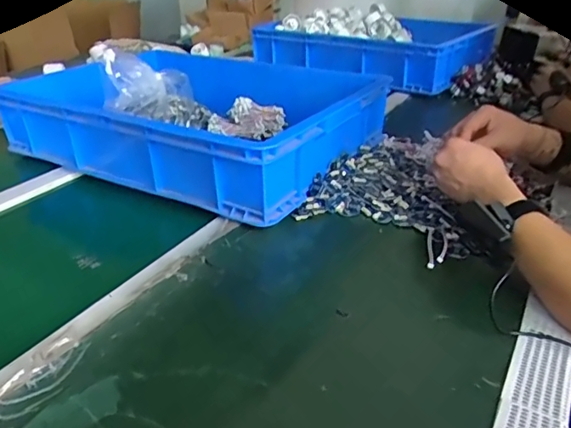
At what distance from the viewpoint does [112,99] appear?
885mm

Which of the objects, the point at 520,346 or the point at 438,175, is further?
the point at 438,175

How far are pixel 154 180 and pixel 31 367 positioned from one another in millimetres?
351

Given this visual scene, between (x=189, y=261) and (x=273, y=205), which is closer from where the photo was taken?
(x=189, y=261)

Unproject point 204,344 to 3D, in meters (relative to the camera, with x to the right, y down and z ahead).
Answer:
(-0.078, 0.125, 0.479)

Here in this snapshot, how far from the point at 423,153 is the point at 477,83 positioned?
1.604ft

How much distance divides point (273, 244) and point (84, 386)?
0.925ft

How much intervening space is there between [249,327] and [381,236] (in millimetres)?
243

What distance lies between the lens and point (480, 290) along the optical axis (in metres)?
0.54

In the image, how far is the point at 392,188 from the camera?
77.0 cm

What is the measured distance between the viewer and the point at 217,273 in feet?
1.88

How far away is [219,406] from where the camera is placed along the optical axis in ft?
1.37

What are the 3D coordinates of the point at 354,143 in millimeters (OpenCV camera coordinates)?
(115, -118, 829)

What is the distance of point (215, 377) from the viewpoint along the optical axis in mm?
444

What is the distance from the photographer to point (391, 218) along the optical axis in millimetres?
694

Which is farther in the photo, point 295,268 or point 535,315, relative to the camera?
point 295,268

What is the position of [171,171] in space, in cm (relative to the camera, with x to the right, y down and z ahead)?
(-16.1, -6.1, 70.5)

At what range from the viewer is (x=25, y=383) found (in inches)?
16.57

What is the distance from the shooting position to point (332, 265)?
0.60m

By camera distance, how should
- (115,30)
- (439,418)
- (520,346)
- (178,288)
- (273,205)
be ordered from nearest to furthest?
(439,418) → (520,346) → (178,288) → (273,205) → (115,30)

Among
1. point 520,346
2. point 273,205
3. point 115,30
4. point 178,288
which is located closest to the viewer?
point 520,346

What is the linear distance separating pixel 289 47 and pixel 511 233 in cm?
103.7

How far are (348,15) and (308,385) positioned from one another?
130.3cm
